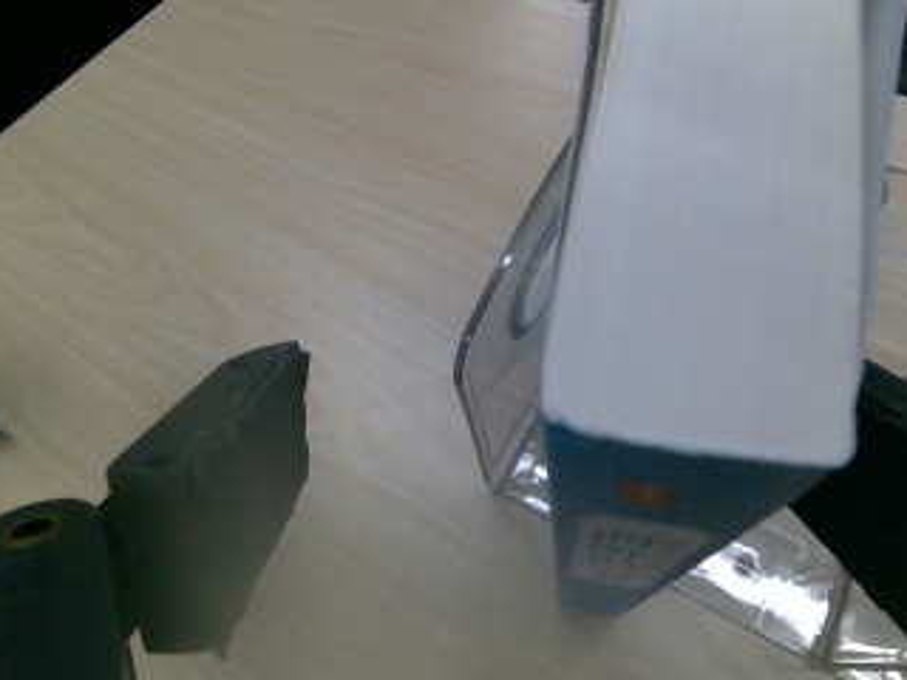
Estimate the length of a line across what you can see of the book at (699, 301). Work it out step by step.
Actual span ≈ 2.9 cm
Edge pixels: (557, 285), (864, 321)
Apparent span = √((864 - 557)² + (321 - 285)²) = 309 px
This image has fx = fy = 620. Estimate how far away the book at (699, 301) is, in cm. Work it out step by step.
Distance = focal length × actual span / apparent span = 620 × 2.9 / 309 = 5.8 cm
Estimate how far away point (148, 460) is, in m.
0.065
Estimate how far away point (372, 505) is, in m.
0.303
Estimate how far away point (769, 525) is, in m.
0.278
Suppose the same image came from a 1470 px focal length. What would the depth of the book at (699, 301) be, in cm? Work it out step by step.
Distance = focal length × actual span / apparent span = 1470 × 2.9 / 309 = 13.8 cm
